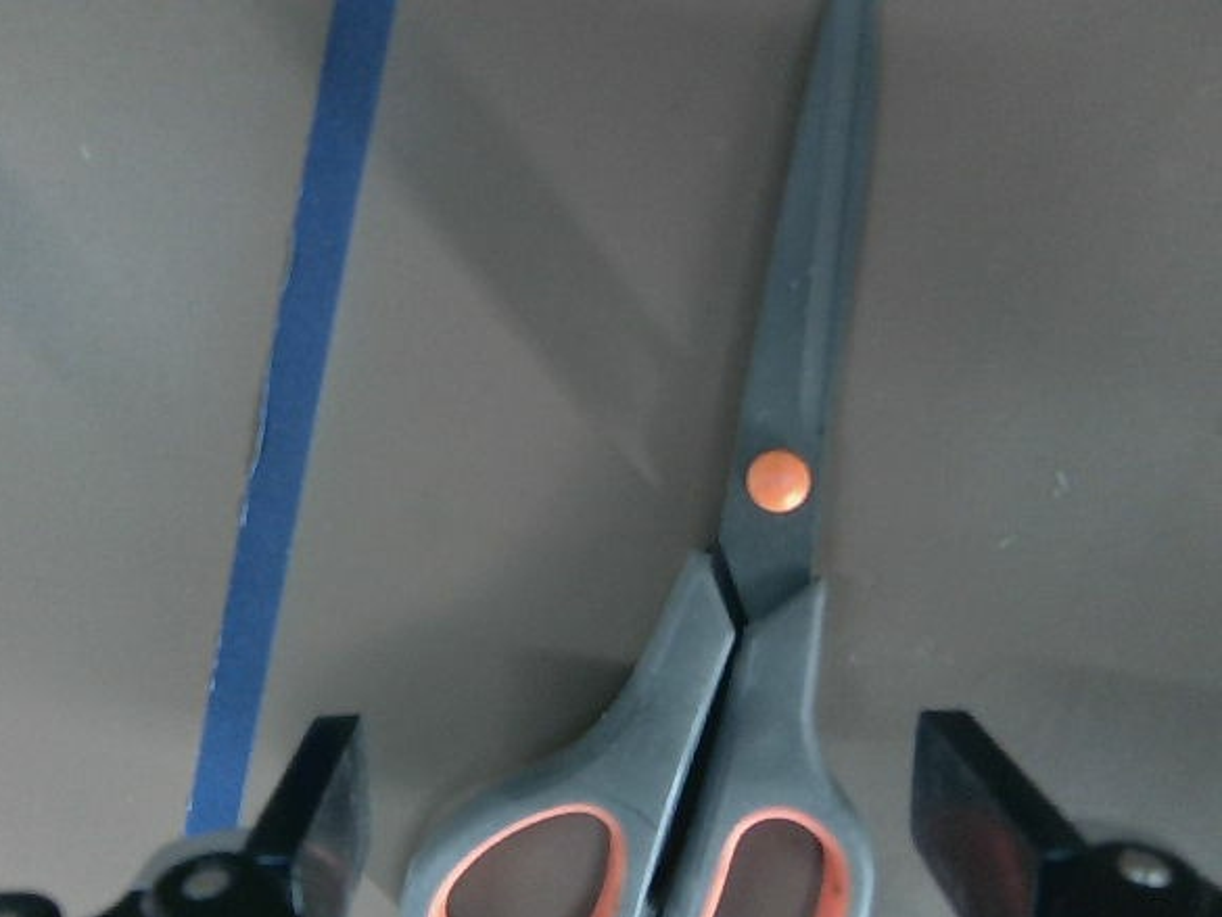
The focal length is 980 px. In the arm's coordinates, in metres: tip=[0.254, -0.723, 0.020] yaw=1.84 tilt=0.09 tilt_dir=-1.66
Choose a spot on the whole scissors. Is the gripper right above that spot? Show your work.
Whole scissors: pixel (742, 617)
Spot straight below the gripper: (641, 725)
Gap right in the picture ≈ 0.017 m
Gap up in the picture ≈ 0.017 m
Picture right, in the arm's axes = (cos(yaw), sin(yaw)) = (cos(1.84), sin(1.84)) = (-0.266, 0.964)
Picture up, in the arm's axes = (-sin(yaw), cos(yaw)) = (-0.964, -0.266)
Move = gap right × picture right + gap up × picture up = 0.017 × (-0.266, 0.964) + 0.017 × (-0.964, -0.266) = (-0.021, 0.012) m
New position = tip + move = (0.254, -0.723) + (-0.021, 0.012) = (0.233, -0.711) m
Length of the move = √((-0.021)² + 0.012²) = 0.024 m
Lined up (within 0.02 m)? 0.024 ≥ 0.02, so no
